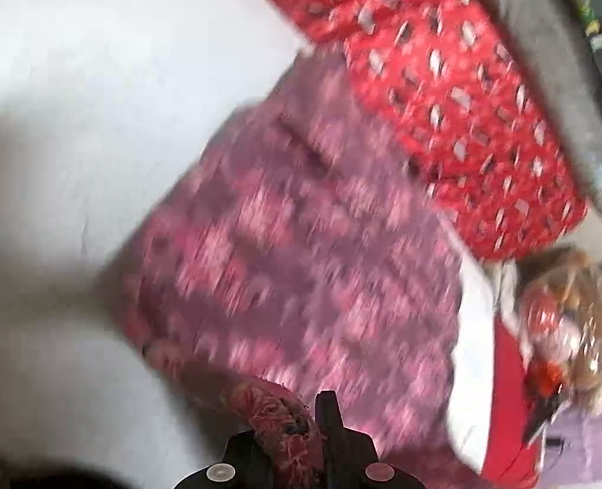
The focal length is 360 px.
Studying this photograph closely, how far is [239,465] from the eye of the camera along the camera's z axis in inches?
2.82

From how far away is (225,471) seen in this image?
0.217ft

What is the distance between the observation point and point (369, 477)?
0.214 ft

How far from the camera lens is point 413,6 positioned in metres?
0.43

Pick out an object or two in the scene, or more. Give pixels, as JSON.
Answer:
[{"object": "stuffed toy", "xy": [572, 314]}, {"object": "red patterned blanket", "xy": [442, 101]}]

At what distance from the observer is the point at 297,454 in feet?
0.24

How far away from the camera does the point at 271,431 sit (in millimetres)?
81

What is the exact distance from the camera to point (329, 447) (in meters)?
0.08
